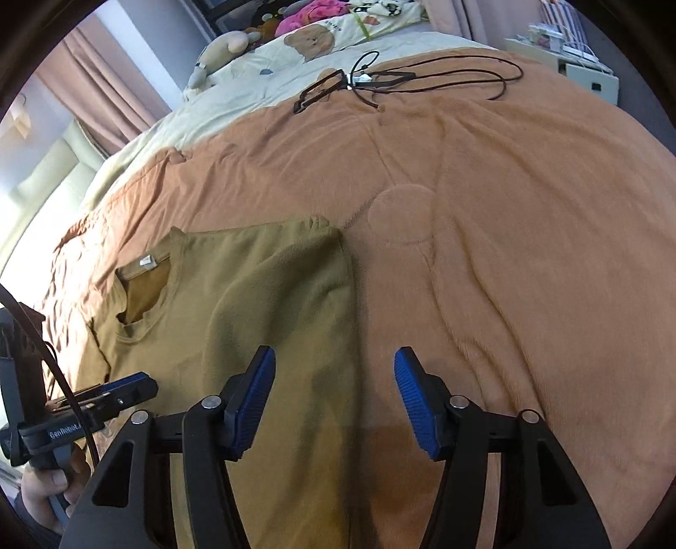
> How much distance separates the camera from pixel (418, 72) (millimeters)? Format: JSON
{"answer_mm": 376}
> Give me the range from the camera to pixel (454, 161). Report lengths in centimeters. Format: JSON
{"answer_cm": 21.4}
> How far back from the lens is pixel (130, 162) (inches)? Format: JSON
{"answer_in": 27.7}
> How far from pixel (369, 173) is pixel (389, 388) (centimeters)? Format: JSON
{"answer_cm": 19.9}
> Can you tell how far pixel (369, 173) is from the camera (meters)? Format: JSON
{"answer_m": 0.251}
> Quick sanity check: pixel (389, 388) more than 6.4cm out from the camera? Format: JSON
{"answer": true}
